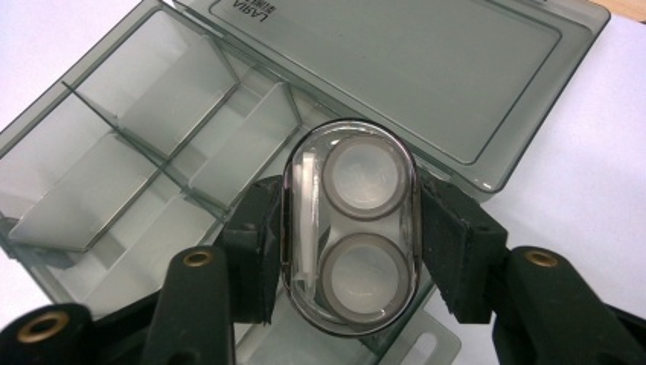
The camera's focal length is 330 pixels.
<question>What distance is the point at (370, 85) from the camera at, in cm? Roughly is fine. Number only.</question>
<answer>17</answer>
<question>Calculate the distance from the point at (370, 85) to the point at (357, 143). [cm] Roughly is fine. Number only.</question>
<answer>10</answer>
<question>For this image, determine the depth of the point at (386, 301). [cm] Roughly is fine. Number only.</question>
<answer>8</answer>
